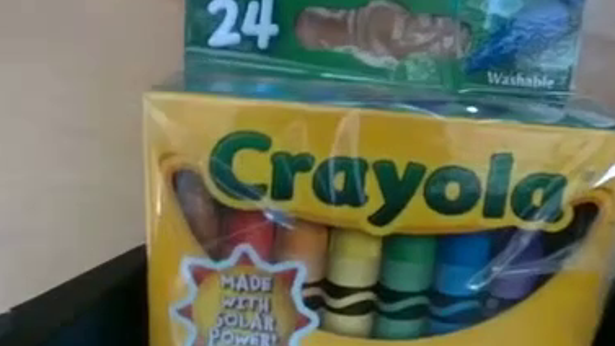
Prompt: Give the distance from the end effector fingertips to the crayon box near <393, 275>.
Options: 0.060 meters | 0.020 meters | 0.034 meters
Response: 0.034 meters

